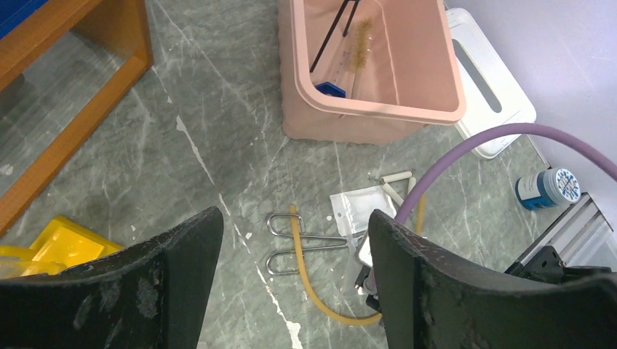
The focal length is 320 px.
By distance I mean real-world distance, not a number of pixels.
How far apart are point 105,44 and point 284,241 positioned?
328 mm

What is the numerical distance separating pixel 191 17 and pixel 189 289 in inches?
17.68

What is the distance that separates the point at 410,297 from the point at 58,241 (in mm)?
277

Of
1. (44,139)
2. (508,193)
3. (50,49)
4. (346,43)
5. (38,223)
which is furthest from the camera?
(508,193)

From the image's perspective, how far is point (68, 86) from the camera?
0.363 metres

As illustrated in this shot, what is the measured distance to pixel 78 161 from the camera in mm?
347

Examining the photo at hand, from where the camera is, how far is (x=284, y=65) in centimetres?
40.3

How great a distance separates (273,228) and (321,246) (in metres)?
0.067

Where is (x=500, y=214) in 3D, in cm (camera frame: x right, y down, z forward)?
(33.7, 6.6, 54.5)

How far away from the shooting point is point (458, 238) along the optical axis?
0.499 metres

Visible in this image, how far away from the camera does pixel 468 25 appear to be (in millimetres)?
642

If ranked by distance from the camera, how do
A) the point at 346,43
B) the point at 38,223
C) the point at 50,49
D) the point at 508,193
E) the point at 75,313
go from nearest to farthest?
the point at 75,313
the point at 38,223
the point at 50,49
the point at 346,43
the point at 508,193

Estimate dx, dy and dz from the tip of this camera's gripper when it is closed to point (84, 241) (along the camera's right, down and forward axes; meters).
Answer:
(-0.175, 0.035, 0.103)

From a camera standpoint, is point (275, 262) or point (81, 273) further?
point (275, 262)

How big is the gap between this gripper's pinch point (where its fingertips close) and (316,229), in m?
0.278

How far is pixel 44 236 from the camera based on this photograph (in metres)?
0.305

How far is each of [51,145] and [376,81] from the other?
1.458 ft

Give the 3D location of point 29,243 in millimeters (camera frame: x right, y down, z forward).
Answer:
(-279, 68, 312)

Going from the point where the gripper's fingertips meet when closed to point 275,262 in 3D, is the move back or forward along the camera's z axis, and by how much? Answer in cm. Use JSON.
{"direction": "forward", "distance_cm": 24.2}

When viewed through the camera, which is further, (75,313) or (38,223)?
(38,223)

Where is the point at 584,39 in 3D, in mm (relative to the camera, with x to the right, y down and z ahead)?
(489, -242, 549)

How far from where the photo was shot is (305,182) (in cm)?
43.4

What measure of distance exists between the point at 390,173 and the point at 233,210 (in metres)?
0.245

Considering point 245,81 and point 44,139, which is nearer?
point 44,139

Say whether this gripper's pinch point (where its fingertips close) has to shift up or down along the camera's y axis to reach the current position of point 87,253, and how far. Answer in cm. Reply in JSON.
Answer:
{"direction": "down", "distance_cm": 4.5}

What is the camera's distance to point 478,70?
61.2 centimetres

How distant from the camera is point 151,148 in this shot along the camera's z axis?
0.377 meters
